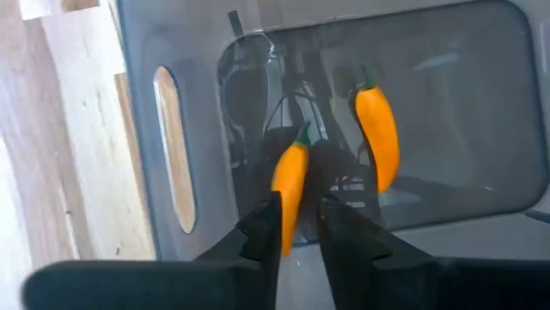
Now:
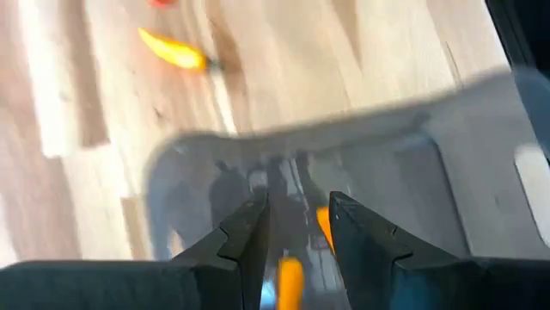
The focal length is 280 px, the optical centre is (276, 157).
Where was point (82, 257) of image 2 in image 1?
[71, 139]
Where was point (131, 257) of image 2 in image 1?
[127, 142]
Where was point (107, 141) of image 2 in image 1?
[96, 4]
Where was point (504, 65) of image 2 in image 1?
out of view
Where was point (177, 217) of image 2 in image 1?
[180, 99]
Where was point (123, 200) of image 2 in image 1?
[116, 75]
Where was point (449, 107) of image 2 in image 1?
out of view
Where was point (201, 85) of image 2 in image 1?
out of view
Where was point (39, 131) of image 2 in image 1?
out of view
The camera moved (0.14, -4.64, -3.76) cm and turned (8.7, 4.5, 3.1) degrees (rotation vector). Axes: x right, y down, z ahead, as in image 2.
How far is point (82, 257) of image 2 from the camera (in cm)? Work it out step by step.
Same point in image 1: (71, 139)
Lens distortion: small
With the camera's turn undone = (71, 139) rotated by (-8.7, -4.5, -3.1) degrees = (34, 194)
Parallax in y = 194 - 257 = -63 px
Pixels from centre = 194 - 157 = 37 px
Depth = (focal length · move down - pixels from centre · move ahead) / parallax = (280 · (-4.64) - 37 · (-3.76)) / (-63) = (-1299.2 - (-139.12)) / (-63) = -1160.08 / (-63) = 18.4 cm
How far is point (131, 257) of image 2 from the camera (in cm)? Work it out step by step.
Same point in image 1: (127, 142)
Lens distortion: small
With the camera's turn undone = (127, 142) rotated by (-8.7, -4.5, -3.1) degrees = (97, 194)
Parallax in y = 194 - 257 = -63 px
Pixels from centre = 194 - 157 = 37 px
Depth = (focal length · move down - pixels from centre · move ahead) / parallax = (280 · (-4.64) - 37 · (-3.76)) / (-63) = (-1299.2 - (-139.12)) / (-63) = -1160.08 / (-63) = 18.4 cm
